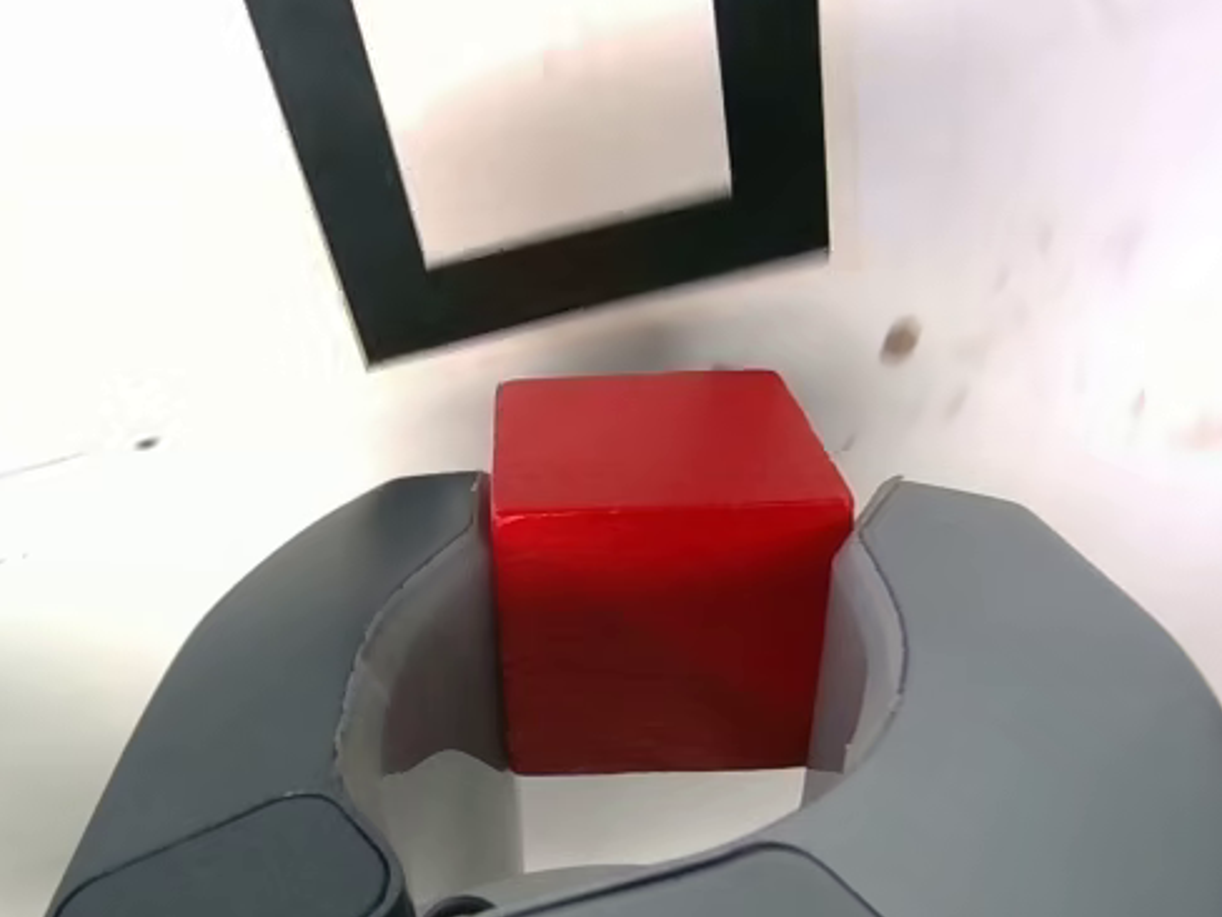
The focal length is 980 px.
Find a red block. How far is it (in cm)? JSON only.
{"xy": [699, 672], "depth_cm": 11.4}
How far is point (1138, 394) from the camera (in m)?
0.22
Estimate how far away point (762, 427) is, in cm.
12.1
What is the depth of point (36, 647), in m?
0.24
